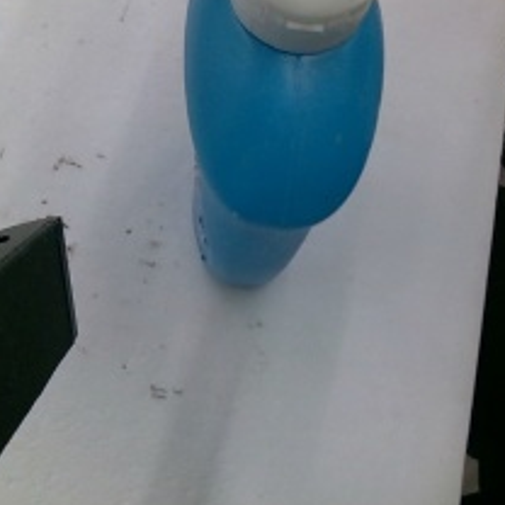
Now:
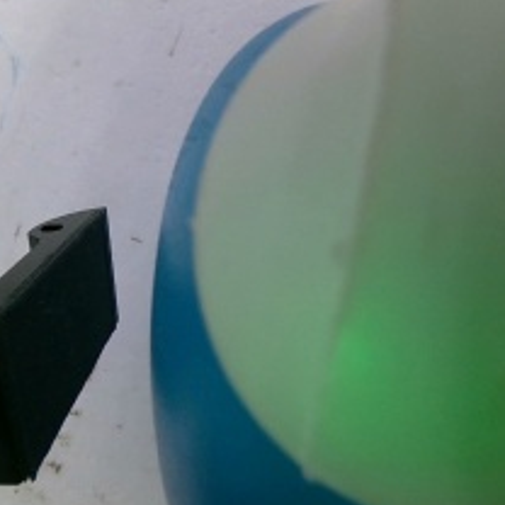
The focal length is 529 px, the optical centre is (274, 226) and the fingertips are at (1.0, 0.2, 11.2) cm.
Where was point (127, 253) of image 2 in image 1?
[94, 168]
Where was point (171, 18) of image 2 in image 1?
out of view
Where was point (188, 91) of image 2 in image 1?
[137, 47]
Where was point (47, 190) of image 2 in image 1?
[25, 121]
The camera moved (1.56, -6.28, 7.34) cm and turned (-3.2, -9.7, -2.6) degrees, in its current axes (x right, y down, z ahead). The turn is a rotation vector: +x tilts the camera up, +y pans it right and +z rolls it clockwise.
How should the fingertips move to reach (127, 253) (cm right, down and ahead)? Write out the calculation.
Match in image 1: (94, 168)
Lens distortion: small
With the camera's turn undone = (94, 168) rotated by (3.2, 9.7, 2.6) degrees = (192, 135)
Disparity in y = 135 - 253 = -118 px
Pixels from centre = 135 - 226 = -91 px
Depth = (focal length * move down - pixels from centre * move ahead) / disparity = (529 * (-6.28) - (-91) * 7.34) / (-118) = (-3322.12 - (-667.94)) / (-118) = -2654.18 / (-118) = 22.5 cm
Right of the camera = (x - centre x) * depth / focal length = (127 - 274) * 22.5 / 529 = -6.3 cm
Down from the camera = (y - centre y) * depth / focal length = (253 - 226) * 22.5 / 529 = 1.1 cm
Offset = (right, down, depth) - fingertips = (-6.3, 1.1, 22.5) - (1.0, 0.2, 11.2) = (-7.3, 0.9, 11.3) cm
Is that point where the fingertips would close? no
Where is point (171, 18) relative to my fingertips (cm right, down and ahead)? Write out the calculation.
Match in image 1: out of view, so can't triangulate
Estimated depth ≈ 24.0 cm
Right of the camera = (x - centre x) * depth / focal length = (171 - 274) * 24.0 / 529 = -4.7 cm
Down from the camera = (y - centre y) * depth / focal length = (18 - 226) * 24.0 / 529 = -9.4 cm
Offset = (right, down, depth) - fingertips = (-4.7, -9.4, 24.0) - (1.0, 0.2, 11.2) = (-5.7, -9.6, 12.8) cm
Is that point where the fingertips would close? no
